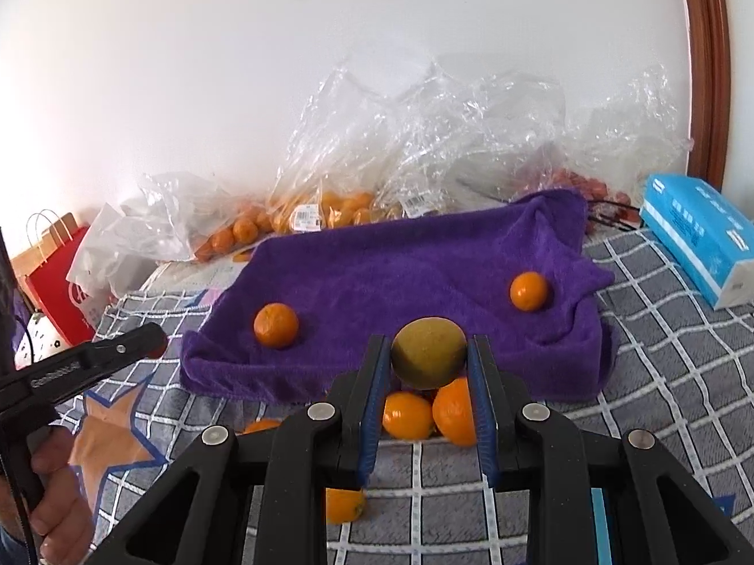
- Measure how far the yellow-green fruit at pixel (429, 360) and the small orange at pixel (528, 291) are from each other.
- Looks like 18 cm.
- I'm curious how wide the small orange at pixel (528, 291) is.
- It's about 3 cm across.
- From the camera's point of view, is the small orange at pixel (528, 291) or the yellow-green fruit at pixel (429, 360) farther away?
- The small orange is farther.
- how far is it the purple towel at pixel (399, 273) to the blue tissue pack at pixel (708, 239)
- The distance is about 30 cm.
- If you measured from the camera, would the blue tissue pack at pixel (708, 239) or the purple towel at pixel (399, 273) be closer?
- The blue tissue pack, I think.
